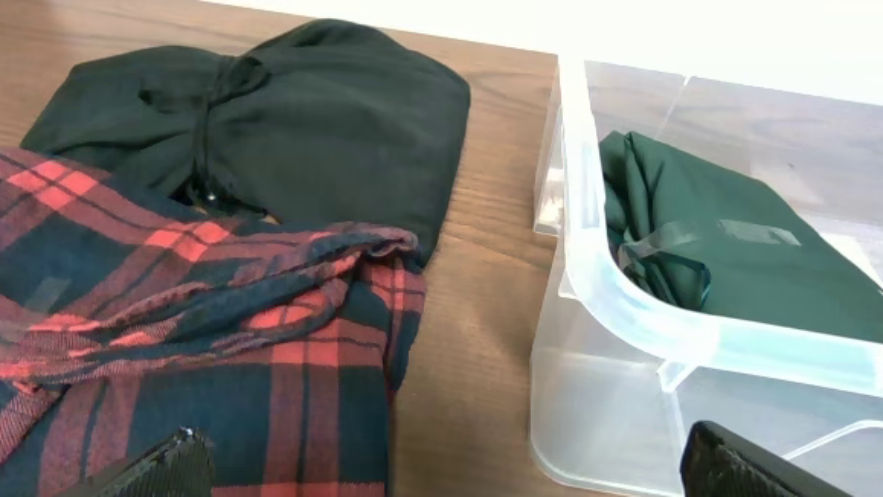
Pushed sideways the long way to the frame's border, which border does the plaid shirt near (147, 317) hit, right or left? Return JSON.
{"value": "right"}
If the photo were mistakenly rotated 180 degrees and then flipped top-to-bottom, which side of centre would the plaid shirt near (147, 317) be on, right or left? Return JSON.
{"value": "right"}
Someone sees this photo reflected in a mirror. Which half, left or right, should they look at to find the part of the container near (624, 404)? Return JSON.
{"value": "left"}
